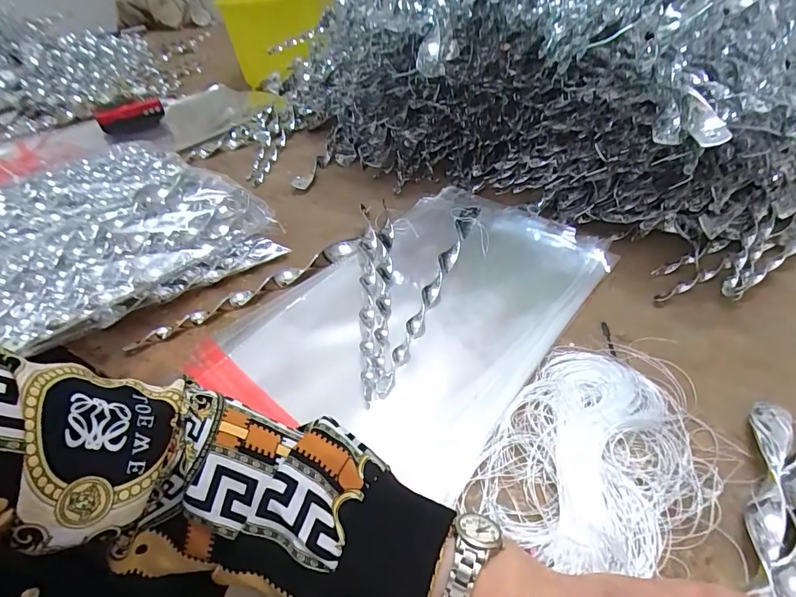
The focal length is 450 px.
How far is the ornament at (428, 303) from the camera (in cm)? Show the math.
Edges: (478, 207), (376, 394)
True size ≈ 22.0 cm
Size in the image = √((478 - 376)² + (394 - 207)²) = 213 px
Distance = focal length × true size / size in the image = 450 × 22.0 / 213 = 46.5 cm
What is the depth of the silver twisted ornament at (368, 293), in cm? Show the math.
Edges: (367, 207), (367, 403)
True size ≈ 20.3 cm
Size in the image = 403 - 207 = 196 px
Distance = focal length × true size / size in the image = 450 × 20.3 / 196 = 46.6 cm
